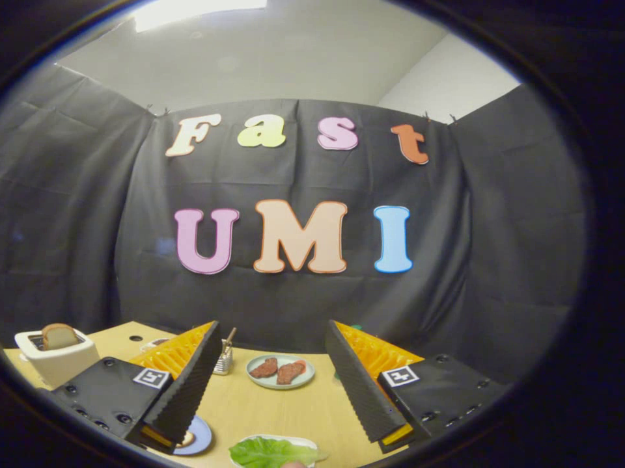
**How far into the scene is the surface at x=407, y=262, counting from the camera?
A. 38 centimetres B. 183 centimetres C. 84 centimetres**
C

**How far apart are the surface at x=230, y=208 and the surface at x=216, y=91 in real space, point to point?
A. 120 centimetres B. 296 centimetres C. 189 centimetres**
C

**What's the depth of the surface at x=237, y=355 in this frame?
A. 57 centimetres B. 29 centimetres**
A

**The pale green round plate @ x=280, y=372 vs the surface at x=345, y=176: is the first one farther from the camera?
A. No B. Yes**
A

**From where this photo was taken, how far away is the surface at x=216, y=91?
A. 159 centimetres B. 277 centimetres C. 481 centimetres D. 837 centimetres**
A

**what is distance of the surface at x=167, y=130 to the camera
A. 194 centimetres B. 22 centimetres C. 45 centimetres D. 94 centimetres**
D

